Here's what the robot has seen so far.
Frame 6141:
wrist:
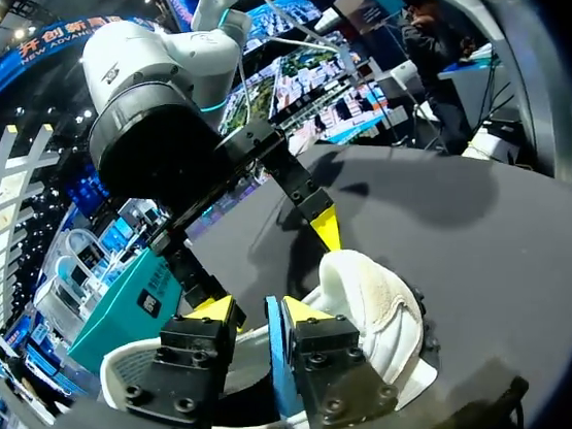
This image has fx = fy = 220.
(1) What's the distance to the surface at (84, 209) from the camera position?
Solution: I'd say 4122 mm.
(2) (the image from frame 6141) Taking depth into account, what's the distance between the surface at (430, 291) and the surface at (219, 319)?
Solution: About 179 mm apart.
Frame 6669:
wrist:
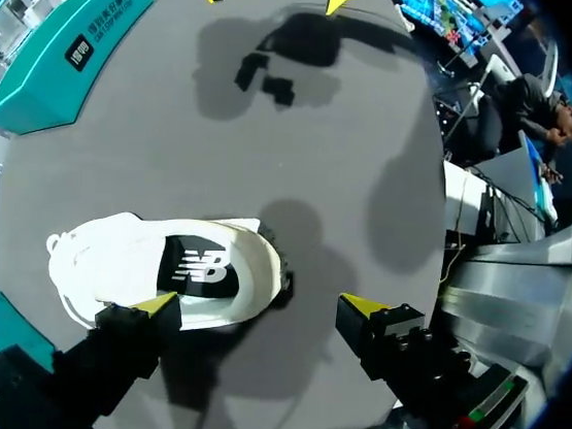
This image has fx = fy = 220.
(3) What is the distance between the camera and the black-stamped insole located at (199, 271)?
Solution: Maybe 181 mm.
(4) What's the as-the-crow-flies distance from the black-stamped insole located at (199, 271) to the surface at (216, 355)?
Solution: It comes to 118 mm.
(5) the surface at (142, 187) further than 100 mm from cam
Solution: yes
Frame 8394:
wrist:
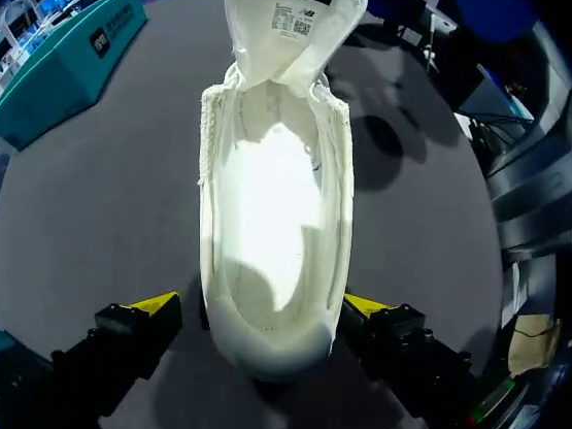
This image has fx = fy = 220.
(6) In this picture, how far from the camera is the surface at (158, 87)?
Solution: The camera is 228 mm from the surface at (158, 87).
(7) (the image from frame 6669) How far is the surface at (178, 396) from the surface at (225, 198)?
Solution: I get 281 mm.
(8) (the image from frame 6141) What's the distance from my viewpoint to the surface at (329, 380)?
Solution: Its depth is about 51 mm.
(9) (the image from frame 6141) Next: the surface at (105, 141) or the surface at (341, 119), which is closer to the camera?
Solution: The surface at (105, 141), by the look of it.
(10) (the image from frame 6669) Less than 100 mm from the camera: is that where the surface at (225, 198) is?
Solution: no
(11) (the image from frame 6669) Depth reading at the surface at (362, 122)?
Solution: 263 mm, roughly.
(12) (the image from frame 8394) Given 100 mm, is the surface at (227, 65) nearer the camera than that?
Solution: no
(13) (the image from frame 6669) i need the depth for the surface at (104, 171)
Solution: That's 212 mm.
